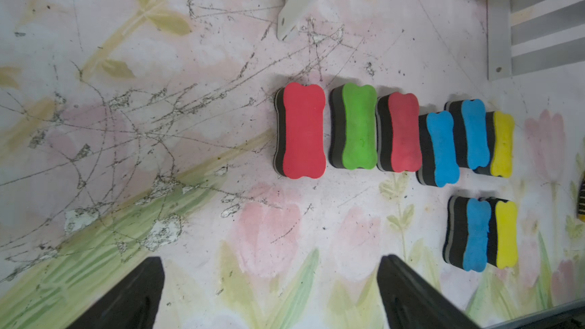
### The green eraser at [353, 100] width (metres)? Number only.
0.038

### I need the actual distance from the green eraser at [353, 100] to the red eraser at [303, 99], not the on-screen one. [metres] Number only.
0.048

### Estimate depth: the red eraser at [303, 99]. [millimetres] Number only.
183

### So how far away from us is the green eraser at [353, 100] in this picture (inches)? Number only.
7.8

